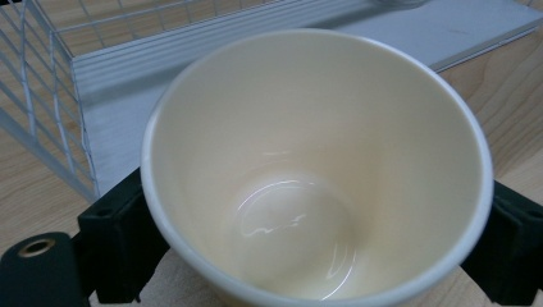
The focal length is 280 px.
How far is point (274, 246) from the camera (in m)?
0.116
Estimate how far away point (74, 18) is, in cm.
29.1
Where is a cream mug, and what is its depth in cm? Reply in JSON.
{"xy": [318, 165], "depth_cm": 13.0}
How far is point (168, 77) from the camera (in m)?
0.204
